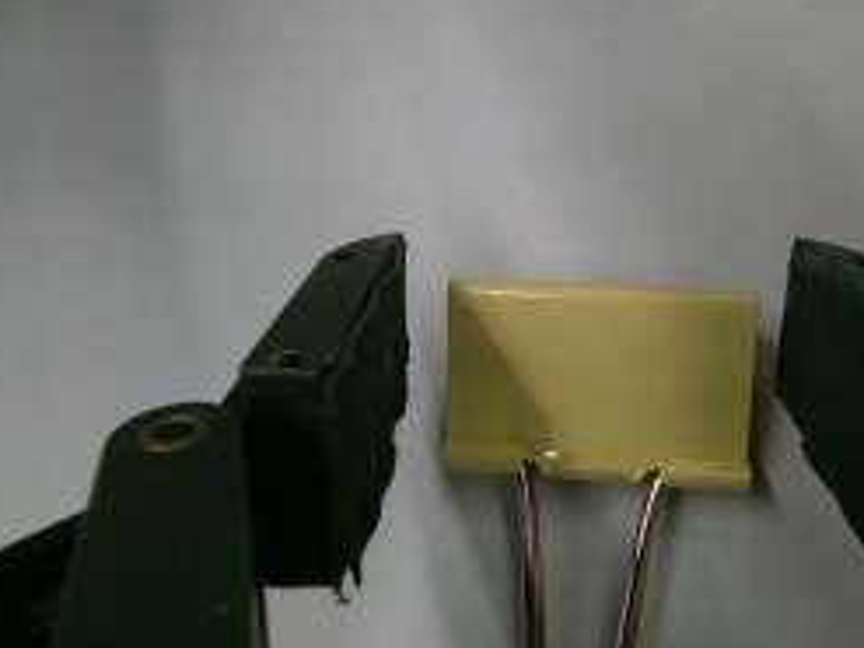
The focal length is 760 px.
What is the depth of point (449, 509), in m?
0.11
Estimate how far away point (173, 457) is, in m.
0.06
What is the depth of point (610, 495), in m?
0.11
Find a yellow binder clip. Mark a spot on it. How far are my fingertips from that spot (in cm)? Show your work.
Where the fingertips would meet: at (579, 279), depth ≈ 11.2 cm
Yellow binder clip: at (596, 380), depth ≈ 9.2 cm
Forward = object depth - fingertip depth = 9.2 - 11.2 = -2.0 cm
Right of the fingertips ≈ 0.0 cm
Down from the fingertips ≈ 1.1 cm
Distance = √(forward² + right² + down²) = √((-2.0)² + 0.0² + 1.1²) = 2.3 cm
